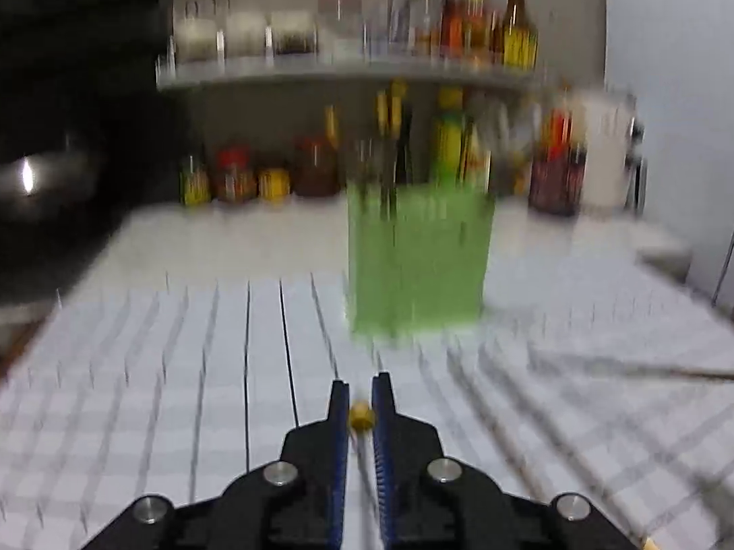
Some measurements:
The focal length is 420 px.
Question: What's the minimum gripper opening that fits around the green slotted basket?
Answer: around 139 millimeters

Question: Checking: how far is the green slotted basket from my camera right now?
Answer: around 388 millimeters

